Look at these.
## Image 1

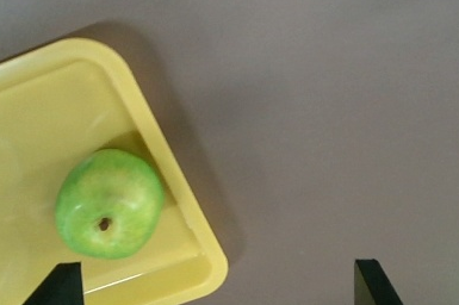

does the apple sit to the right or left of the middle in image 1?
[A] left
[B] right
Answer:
A
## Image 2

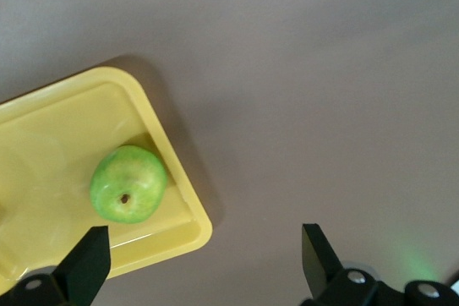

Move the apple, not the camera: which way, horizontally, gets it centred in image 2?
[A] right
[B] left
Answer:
A
